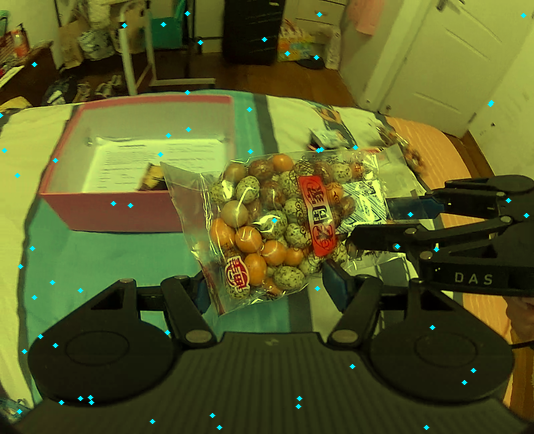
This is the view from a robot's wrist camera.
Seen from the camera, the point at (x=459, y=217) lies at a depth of 18 inches.
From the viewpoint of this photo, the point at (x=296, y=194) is 7 inches away.
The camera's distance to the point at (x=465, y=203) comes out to 6 inches.
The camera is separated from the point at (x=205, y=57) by 57 inches.
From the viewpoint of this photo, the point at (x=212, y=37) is 55 inches away.
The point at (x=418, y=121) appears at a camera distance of 56 inches.
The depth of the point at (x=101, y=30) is 37 inches.
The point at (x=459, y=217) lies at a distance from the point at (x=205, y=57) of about 67 inches.
